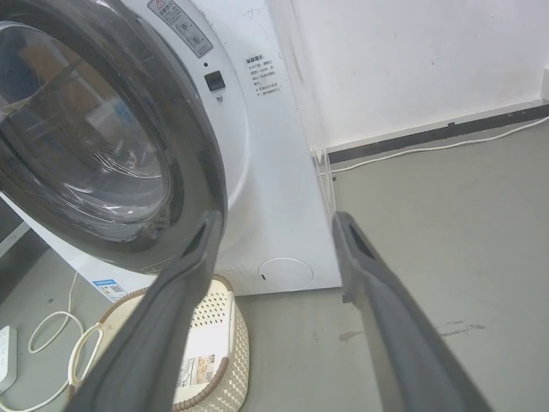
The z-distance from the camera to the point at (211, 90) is 37.3 cm.
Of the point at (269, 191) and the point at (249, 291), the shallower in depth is the point at (269, 191).
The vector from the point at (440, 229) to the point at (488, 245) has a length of 9.8 cm.
